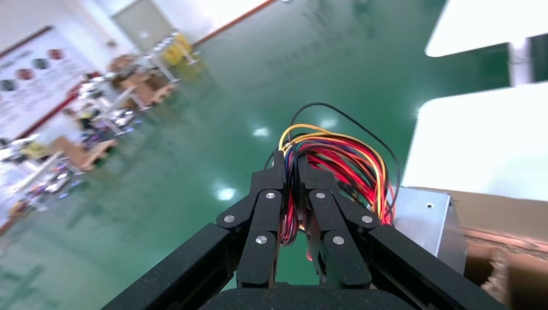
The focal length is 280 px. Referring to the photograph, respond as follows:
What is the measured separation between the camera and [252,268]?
83 millimetres

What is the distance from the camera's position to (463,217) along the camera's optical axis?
37.5 centimetres

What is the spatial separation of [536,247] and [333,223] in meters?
0.351

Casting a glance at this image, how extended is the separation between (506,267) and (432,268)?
1.137 ft

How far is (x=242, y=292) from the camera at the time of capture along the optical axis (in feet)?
0.227

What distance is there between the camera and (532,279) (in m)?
0.346

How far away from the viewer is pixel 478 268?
36.9 cm

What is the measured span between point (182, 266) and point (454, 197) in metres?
0.466

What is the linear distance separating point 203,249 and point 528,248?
0.393 m

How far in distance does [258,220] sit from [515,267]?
399mm

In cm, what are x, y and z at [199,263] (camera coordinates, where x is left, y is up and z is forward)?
(2.4, -3.3, 8.8)

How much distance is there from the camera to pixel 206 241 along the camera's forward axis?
0.313ft

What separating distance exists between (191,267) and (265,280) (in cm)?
2.3

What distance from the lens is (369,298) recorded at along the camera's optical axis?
6.8cm

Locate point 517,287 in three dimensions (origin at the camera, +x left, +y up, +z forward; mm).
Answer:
(-314, -167, 361)

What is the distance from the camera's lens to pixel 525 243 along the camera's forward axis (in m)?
0.318

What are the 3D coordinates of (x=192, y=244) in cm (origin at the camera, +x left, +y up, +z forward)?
(2.8, -2.9, 9.4)

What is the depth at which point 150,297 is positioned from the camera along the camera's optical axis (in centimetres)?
7.4
